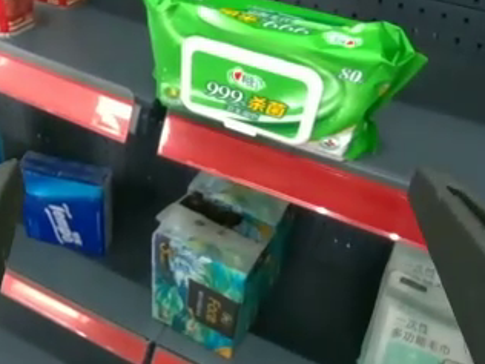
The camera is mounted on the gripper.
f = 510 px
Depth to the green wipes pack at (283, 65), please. The camera is 368 mm from the green wipes pack at (283, 65).
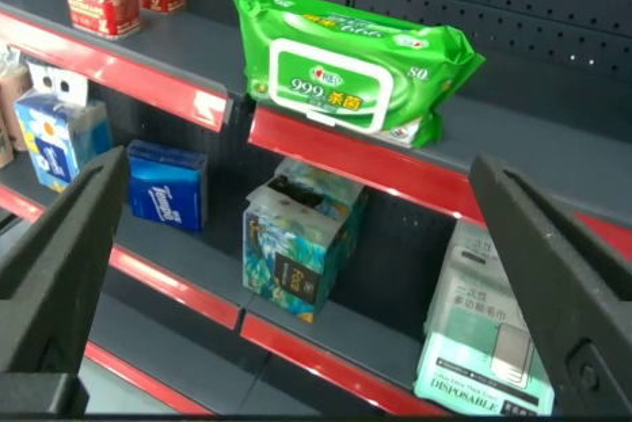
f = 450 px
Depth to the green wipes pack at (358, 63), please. The camera is 370 mm from the green wipes pack at (358, 63).
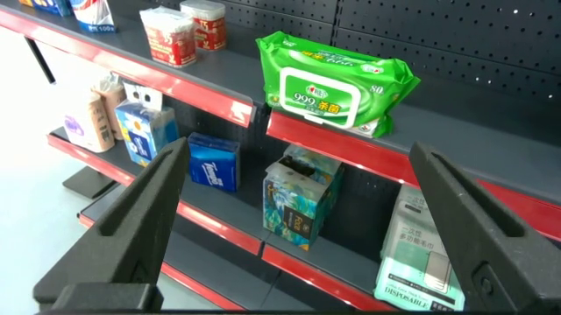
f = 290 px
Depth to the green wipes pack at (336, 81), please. The camera is 368 mm from the green wipes pack at (336, 81).
